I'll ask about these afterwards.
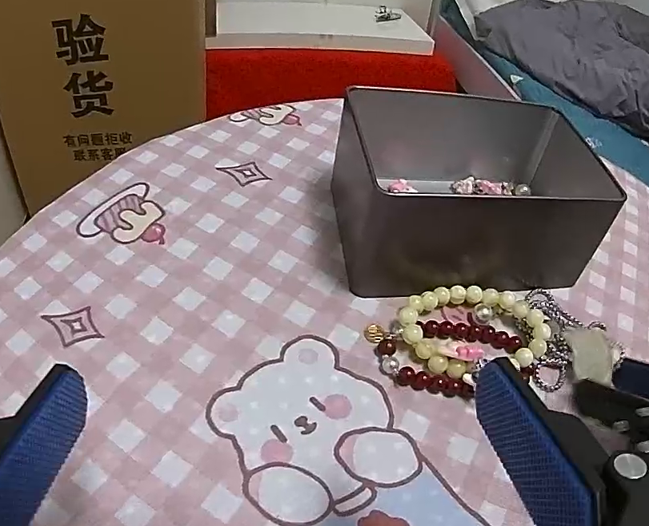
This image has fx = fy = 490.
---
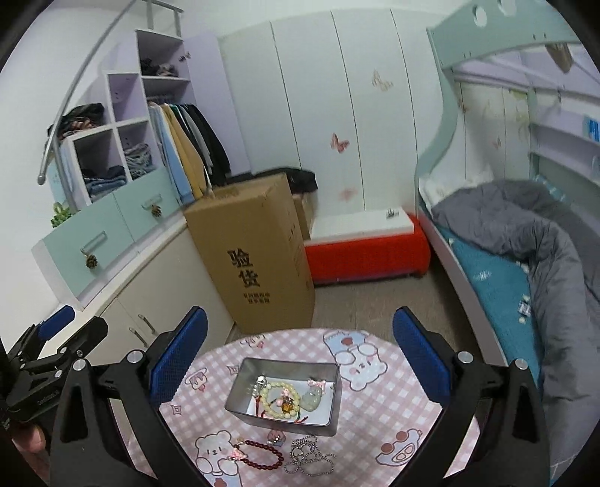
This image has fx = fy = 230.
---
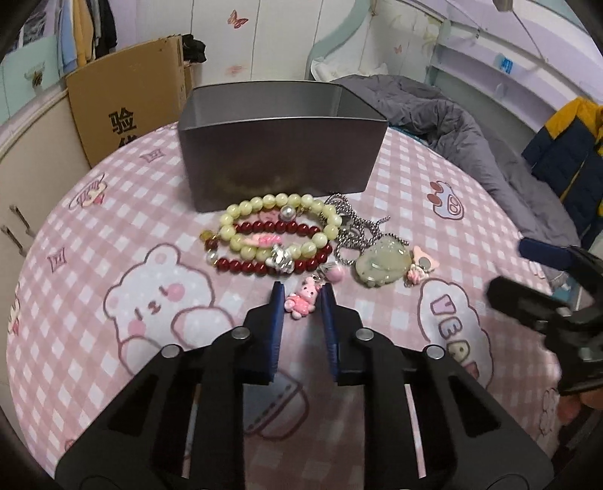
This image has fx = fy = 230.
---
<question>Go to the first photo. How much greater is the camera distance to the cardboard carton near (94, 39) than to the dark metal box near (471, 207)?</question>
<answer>56.3 centimetres</answer>
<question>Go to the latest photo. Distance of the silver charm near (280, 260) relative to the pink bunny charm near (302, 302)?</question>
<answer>2.6 centimetres</answer>
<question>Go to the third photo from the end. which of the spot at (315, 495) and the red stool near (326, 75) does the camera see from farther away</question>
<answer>the red stool near (326, 75)</answer>
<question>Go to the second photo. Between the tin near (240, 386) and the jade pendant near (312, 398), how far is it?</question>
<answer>10.9 centimetres</answer>
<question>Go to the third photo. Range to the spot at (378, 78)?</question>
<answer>117.9 centimetres</answer>
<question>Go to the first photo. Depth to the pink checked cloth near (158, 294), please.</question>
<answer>23.4 centimetres</answer>
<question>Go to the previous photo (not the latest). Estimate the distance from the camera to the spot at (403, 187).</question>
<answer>143.3 centimetres</answer>
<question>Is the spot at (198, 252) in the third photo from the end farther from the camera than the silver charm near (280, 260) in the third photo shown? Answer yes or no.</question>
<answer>yes</answer>
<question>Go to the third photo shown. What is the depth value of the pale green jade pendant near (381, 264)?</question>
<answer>14.1 centimetres</answer>
